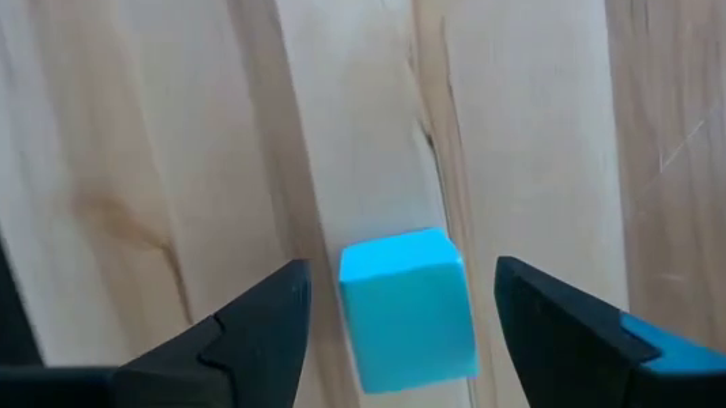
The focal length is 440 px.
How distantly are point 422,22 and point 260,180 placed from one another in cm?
6.5

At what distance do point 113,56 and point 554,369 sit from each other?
0.441ft

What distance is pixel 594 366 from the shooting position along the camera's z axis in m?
0.067

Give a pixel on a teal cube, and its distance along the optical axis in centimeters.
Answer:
(407, 310), 10.3 centimeters

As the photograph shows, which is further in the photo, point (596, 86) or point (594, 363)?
point (596, 86)

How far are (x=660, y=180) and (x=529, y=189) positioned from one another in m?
0.040

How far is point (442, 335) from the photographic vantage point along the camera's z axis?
0.104 m

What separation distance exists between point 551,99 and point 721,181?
0.059 m

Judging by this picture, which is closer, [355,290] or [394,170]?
[355,290]

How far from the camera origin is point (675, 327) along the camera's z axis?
14.1 cm

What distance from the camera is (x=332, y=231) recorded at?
0.135 metres

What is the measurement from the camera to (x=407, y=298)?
103mm

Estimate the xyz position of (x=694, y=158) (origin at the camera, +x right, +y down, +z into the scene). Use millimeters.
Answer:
(100, -14, 130)

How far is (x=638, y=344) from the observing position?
0.207ft

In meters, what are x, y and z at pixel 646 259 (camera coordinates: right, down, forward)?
(0.089, 0.017, 0.137)

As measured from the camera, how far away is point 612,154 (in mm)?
130

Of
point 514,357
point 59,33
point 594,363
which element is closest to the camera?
point 594,363

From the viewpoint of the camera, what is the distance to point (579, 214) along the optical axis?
0.134 meters
